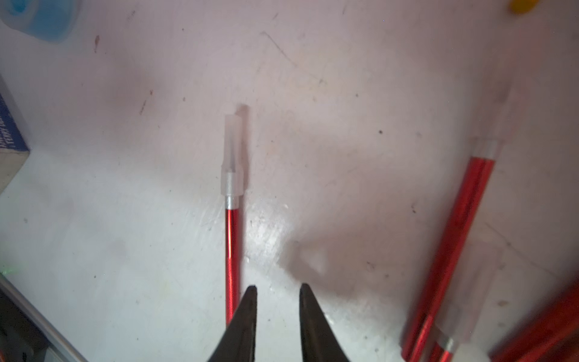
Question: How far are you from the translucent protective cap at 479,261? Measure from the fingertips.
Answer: 0.091 meters

